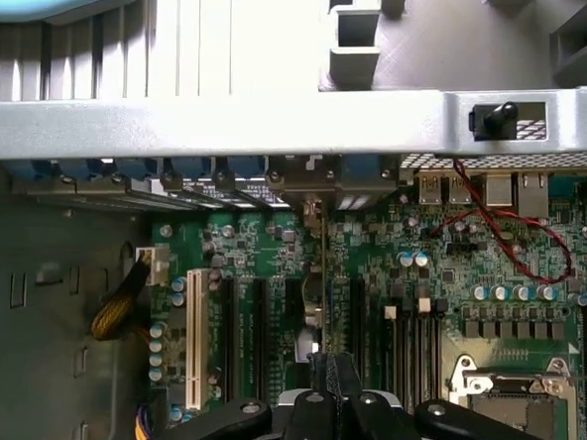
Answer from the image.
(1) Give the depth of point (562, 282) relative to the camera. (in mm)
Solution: 239 mm.
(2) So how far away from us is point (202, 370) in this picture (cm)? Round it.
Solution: 25 cm.
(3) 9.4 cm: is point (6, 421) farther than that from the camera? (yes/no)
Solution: Yes.
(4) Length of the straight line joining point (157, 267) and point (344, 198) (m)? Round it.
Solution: 0.13 m.
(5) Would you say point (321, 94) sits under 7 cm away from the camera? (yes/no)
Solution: No.
